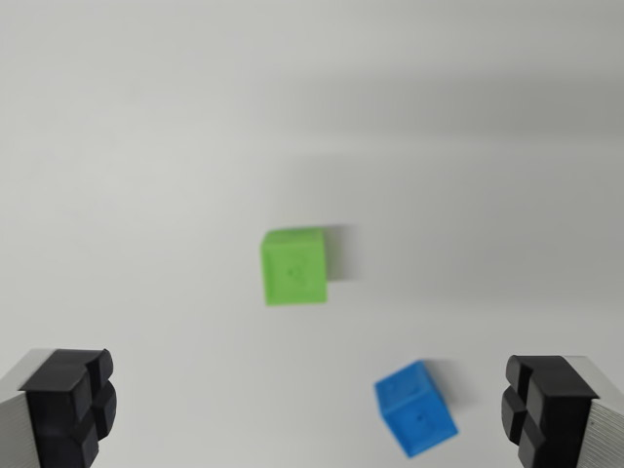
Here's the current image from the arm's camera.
> The white counter @ 147,146 is how far from the camera, in mm? Answer in JSON.
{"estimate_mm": 446}
> ok so the blue cube @ 415,409 and the spot at 393,446, which one is further away from the camera in this shot
Answer in JSON.
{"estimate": "spot at 393,446"}
> Say the depth of the green cube @ 294,265. Give it in mm. Answer in JSON.
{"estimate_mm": 421}
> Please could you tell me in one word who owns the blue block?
Unknown
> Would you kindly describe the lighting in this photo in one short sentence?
The lighting is soft and fairly even, with gentle shadows on the pale surface.
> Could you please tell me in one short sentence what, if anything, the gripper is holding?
The gripper isn't holding anything.
